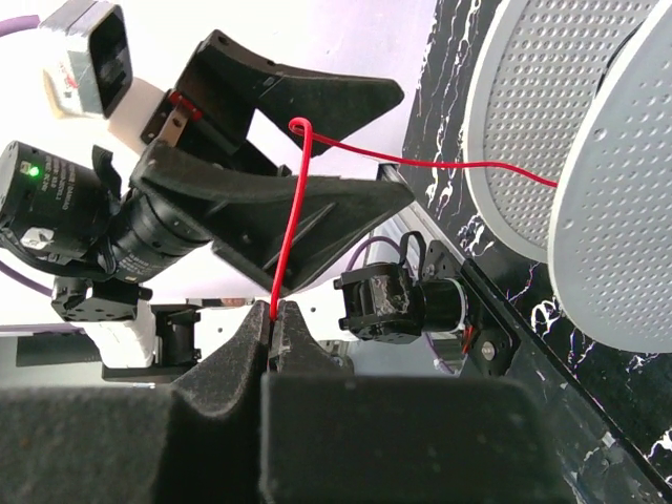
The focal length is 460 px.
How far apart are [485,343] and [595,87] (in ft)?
1.176

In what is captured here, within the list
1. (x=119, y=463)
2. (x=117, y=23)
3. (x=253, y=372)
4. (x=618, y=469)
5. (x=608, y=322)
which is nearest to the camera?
(x=119, y=463)

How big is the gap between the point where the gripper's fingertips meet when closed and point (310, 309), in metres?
0.362

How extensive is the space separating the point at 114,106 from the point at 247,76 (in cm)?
8.5

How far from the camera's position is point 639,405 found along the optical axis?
338mm

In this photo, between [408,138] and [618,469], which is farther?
[408,138]

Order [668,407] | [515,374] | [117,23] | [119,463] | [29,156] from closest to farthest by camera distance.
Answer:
[119,463] < [117,23] < [29,156] < [668,407] < [515,374]

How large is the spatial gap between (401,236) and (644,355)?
0.412 metres

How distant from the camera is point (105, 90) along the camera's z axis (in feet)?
0.676

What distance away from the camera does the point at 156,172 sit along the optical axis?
7.22 inches

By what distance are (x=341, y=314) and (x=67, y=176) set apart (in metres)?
0.319

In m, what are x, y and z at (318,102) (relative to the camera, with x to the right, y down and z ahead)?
(-0.011, -0.093, 0.283)

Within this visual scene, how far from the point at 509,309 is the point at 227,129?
1.138 ft

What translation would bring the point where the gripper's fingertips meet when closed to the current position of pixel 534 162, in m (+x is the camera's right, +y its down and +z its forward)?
(0.108, -0.059, 0.062)

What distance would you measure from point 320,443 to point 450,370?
1.925ft

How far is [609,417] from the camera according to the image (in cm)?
36.2

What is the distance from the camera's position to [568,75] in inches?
7.36

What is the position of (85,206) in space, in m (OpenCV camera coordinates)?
(-0.144, -0.026, 0.250)

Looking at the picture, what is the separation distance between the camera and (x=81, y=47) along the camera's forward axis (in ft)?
0.603

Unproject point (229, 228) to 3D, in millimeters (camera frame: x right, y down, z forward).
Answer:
(-51, -11, 213)

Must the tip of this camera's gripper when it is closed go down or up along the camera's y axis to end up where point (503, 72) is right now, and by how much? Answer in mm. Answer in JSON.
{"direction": "up", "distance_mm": 88}

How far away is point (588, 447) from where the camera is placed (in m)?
0.383

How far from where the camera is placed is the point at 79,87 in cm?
19.7

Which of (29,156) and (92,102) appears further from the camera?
(29,156)

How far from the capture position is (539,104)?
0.631ft

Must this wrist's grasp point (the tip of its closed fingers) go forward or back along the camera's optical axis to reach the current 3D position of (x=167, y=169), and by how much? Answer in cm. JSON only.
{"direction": "forward", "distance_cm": 3.9}
